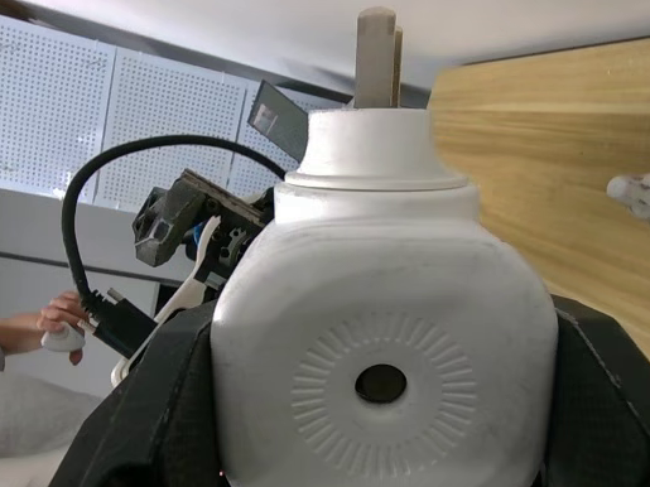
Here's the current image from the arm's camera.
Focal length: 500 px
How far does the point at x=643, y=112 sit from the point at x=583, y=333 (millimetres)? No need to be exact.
380 millimeters
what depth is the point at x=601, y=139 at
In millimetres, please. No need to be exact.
408 millimeters
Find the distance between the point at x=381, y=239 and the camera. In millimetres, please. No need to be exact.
74 millimeters
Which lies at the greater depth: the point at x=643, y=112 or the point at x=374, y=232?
the point at x=643, y=112
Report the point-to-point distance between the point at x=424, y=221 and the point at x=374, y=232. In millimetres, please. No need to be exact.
9 millimeters
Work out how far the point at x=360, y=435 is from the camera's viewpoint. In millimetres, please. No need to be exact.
80 millimeters
